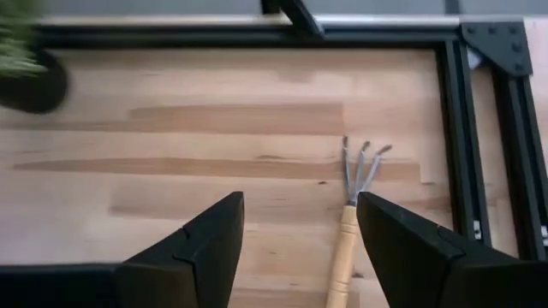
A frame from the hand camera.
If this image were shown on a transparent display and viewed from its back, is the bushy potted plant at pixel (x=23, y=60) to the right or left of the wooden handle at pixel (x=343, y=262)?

right

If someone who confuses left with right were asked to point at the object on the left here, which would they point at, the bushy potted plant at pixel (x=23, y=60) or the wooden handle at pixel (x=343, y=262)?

the wooden handle

